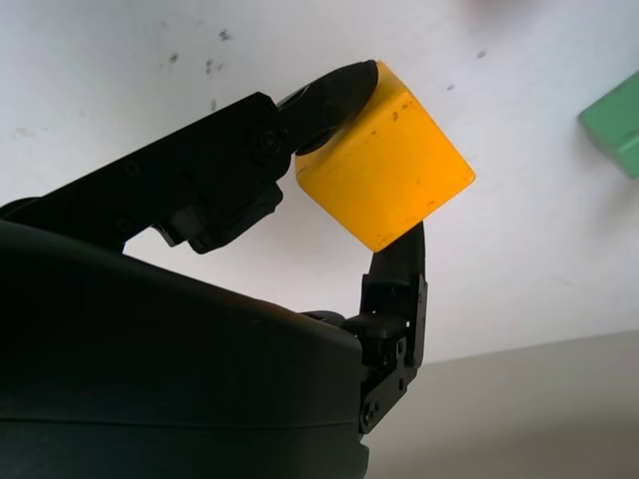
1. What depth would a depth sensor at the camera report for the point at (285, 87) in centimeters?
About 23.8 cm
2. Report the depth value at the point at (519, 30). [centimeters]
About 23.6 cm
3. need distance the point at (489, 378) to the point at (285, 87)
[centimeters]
About 80.4 cm
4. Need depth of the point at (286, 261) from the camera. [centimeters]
About 37.5 cm
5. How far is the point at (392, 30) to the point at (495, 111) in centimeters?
About 10.5 cm
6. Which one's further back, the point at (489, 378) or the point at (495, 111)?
The point at (489, 378)
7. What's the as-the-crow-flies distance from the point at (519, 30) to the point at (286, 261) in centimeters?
About 25.7 cm
